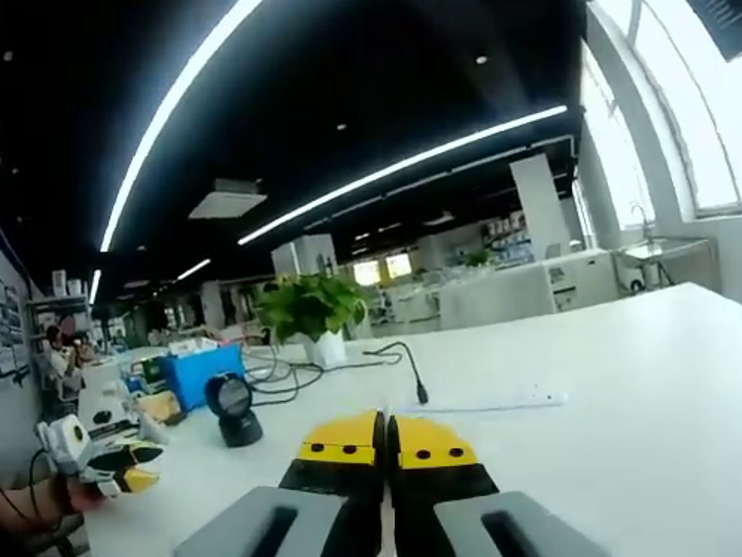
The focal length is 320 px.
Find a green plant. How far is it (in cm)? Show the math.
Position in the image: (312, 304)
Edges: (306, 276), (317, 338)
Span in the image = √((317 − 306)² + (338 − 276)²) = 63 px
Actual span ≈ 19.8 cm
Distance = focal length × actual span / span in the image = 320 × 19.8 / 63 = 100.6 cm
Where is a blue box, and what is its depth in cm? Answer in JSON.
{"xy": [189, 371], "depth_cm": 66.1}
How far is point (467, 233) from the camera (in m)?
5.355
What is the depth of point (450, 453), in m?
0.079
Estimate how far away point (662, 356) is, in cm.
38.1
